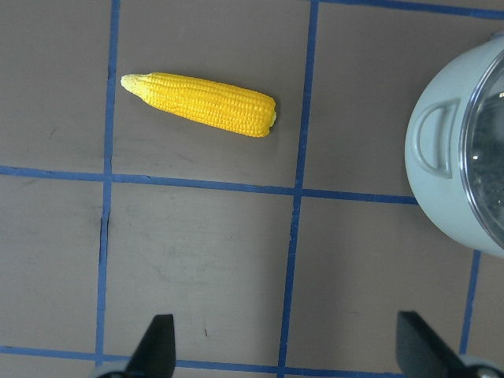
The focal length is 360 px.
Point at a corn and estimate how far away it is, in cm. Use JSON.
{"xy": [201, 104], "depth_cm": 40.5}
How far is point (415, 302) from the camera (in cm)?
47.4
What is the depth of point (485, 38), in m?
0.446
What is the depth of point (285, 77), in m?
0.447
